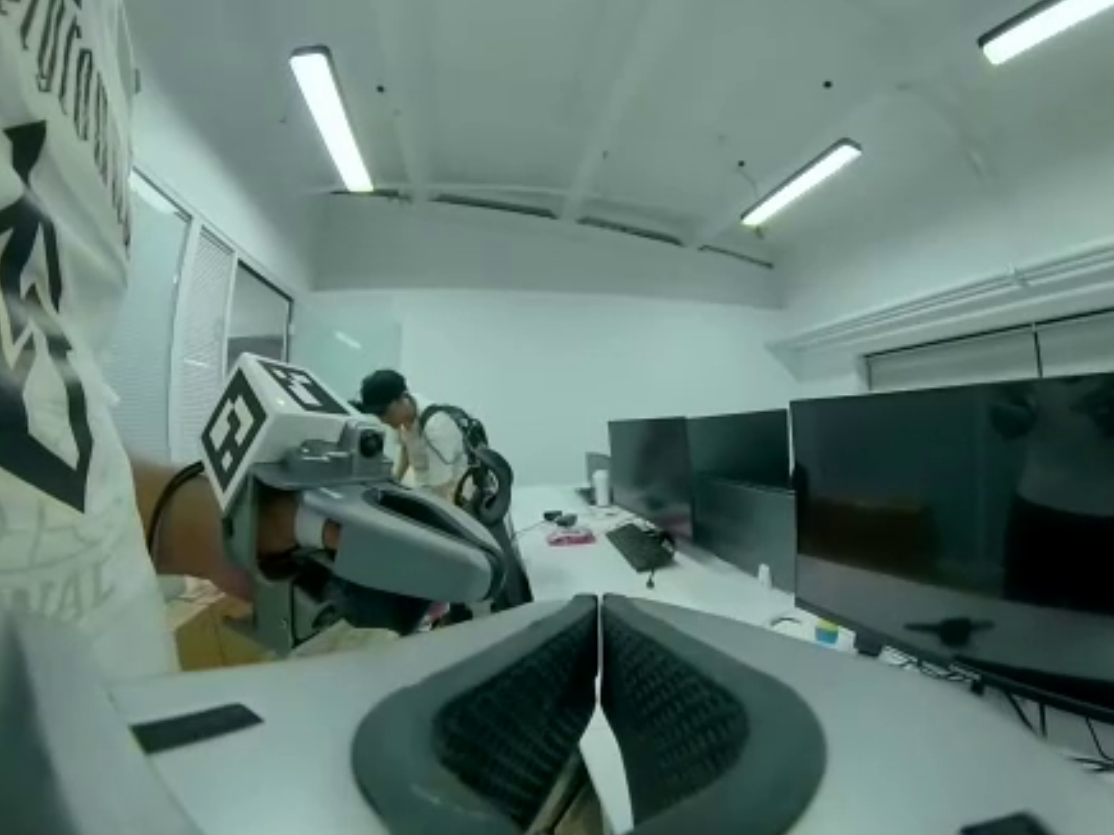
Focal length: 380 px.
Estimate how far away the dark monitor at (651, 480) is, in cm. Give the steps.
True size ≈ 35.2 cm
Opposite edges: (649, 420), (653, 522)
Apparent size = sqrt((653 - 649)^2 + (522 - 420)^2) = 102 px
Distance from the camera = focal length * true size / apparent size = 380 * 35.2 / 102 = 131.1 cm
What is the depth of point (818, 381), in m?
4.147
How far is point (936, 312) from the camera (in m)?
2.577
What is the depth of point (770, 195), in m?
2.592
